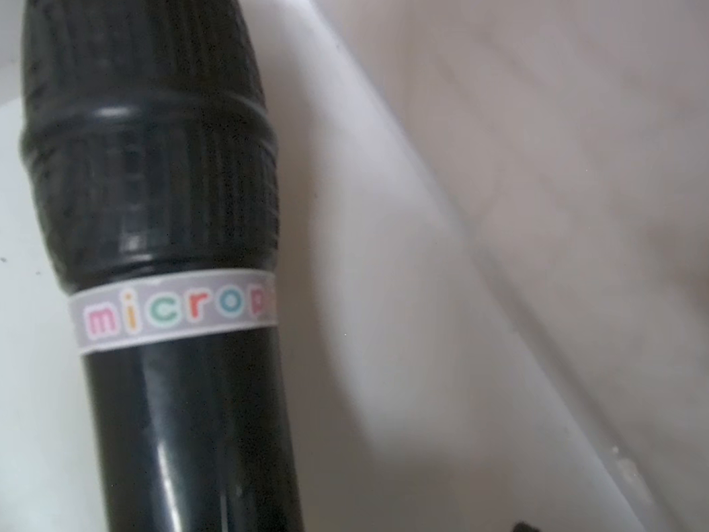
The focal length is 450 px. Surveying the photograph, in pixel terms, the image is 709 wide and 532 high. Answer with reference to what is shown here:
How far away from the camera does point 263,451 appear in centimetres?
7.9

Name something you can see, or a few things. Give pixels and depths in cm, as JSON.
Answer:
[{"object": "black microphone", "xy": [156, 242], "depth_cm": 7.4}]

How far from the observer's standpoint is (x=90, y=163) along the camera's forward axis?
0.240ft

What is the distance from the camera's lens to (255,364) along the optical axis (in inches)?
3.18

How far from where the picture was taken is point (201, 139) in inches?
3.08

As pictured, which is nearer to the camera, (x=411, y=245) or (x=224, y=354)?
(x=224, y=354)

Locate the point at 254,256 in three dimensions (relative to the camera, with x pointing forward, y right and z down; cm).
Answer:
(8.4, -1.9, -0.2)

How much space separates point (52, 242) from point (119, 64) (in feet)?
0.101

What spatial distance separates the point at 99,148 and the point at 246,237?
2.8 centimetres

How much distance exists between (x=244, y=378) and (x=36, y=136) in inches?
2.12

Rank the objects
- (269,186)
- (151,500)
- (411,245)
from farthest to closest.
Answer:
1. (411,245)
2. (269,186)
3. (151,500)

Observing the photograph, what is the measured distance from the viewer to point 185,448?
7.2 centimetres

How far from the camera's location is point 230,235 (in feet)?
0.262

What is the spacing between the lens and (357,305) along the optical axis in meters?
0.132

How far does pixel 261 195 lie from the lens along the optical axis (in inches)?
3.45

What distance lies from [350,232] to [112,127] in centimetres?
7.1

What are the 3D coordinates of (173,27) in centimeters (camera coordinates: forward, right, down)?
(8.0, -3.2, -3.9)

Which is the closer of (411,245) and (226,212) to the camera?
(226,212)
